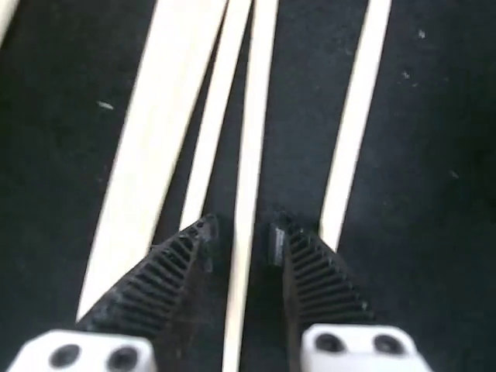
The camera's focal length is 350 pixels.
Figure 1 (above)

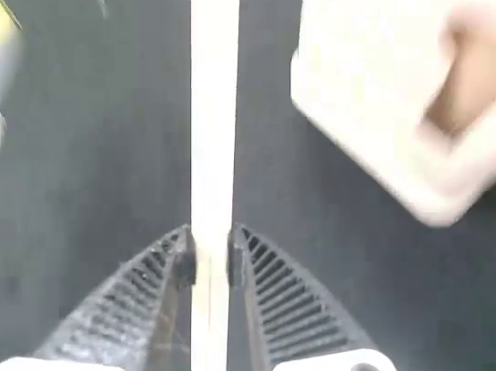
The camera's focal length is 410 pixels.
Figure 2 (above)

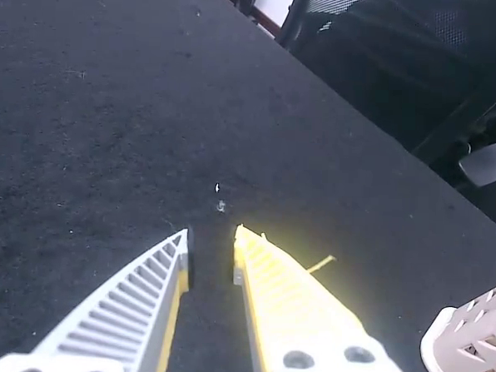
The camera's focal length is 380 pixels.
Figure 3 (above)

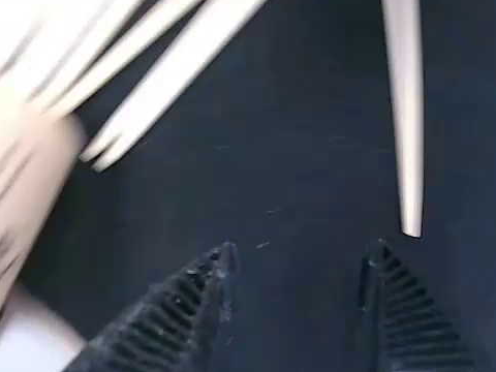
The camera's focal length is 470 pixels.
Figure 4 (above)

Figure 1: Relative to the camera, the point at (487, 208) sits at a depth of 13.0 cm.
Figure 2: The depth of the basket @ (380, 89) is 22.9 cm.
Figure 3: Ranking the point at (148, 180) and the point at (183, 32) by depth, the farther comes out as the point at (183, 32).
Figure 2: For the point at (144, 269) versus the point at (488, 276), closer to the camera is the point at (144, 269).
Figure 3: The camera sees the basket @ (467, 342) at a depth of 23.8 cm.
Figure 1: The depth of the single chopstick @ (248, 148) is 12.4 cm.
